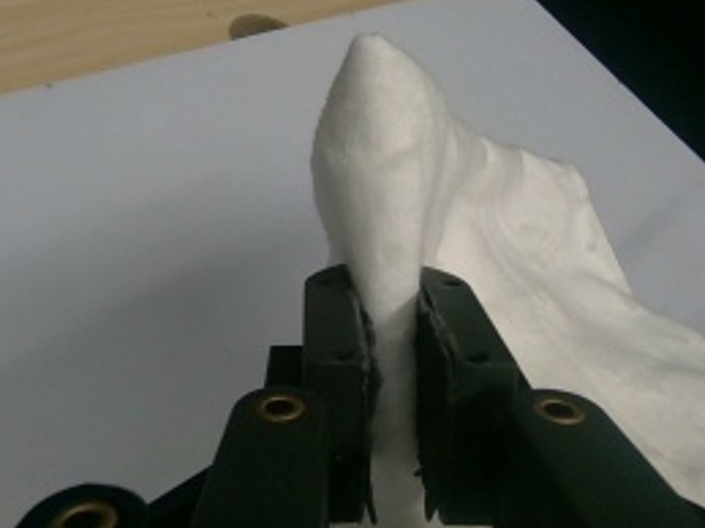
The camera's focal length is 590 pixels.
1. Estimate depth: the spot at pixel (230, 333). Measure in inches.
9.2 in.
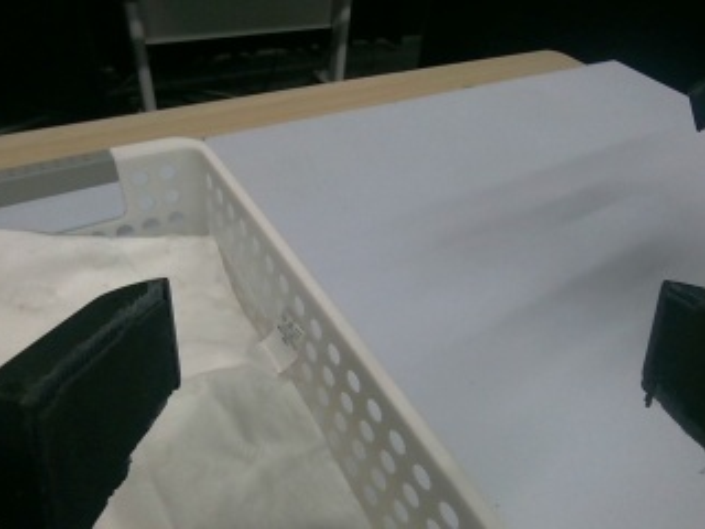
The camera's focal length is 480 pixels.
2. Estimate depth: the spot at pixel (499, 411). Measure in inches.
9.9 in.
